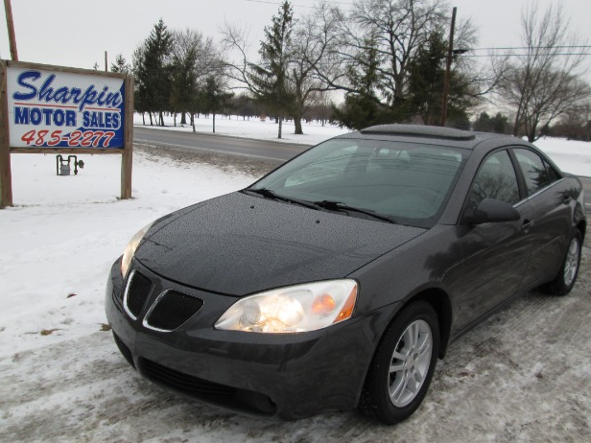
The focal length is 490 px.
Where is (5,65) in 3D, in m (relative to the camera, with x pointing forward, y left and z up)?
(6.41, 3.82, 2.05)

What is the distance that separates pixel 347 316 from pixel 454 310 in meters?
0.96

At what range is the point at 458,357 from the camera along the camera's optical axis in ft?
11.0

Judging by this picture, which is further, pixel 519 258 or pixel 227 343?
pixel 519 258

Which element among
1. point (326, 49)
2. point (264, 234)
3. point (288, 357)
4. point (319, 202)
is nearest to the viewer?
point (288, 357)

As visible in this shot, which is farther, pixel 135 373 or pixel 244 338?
pixel 135 373

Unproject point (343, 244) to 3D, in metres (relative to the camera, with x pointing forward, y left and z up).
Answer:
(2.55, -0.25, -0.12)

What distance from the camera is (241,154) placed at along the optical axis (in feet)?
65.3

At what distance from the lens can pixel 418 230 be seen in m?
2.75

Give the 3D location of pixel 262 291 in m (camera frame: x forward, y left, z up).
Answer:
(2.21, 0.15, -0.32)

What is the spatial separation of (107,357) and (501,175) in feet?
9.80

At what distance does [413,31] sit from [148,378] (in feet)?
136

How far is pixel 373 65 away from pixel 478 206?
34842mm

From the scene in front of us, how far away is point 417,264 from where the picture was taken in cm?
253

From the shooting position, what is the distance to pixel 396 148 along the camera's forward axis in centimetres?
362

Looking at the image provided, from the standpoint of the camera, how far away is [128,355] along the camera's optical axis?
261cm

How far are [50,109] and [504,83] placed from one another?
3356cm

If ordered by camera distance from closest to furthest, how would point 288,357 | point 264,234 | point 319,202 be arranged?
point 288,357 → point 264,234 → point 319,202

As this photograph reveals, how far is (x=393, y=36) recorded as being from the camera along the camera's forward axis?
39551mm

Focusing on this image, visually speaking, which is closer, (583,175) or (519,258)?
(519,258)

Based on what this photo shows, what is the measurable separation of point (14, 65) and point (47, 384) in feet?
17.5

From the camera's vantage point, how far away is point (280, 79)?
3883 cm

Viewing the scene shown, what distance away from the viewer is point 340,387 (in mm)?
2229
